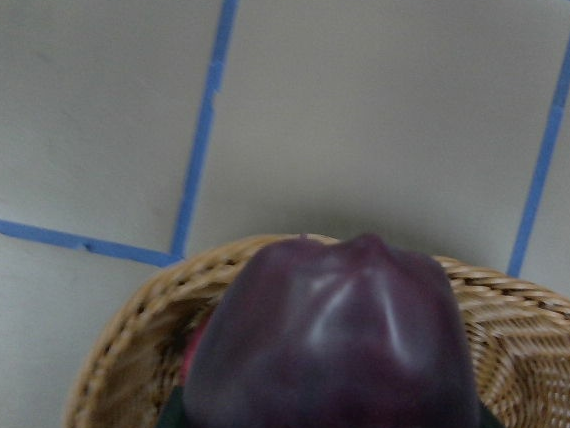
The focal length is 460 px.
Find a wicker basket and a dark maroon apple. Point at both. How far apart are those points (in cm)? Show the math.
Wicker basket: at (535, 343), depth ≈ 30.4 cm
Dark maroon apple: at (331, 367), depth ≈ 14.1 cm
Offset in the image plane ≈ 15.4 cm
Depth offset = 30.4 - 14.1 = 16.3 cm
Distance = √(offset in the image plane² + depth offset²) = √(15.4² + 16.3²) = 22.4 cm
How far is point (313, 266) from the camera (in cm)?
16.1
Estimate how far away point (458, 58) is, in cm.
31.1
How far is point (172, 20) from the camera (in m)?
0.294
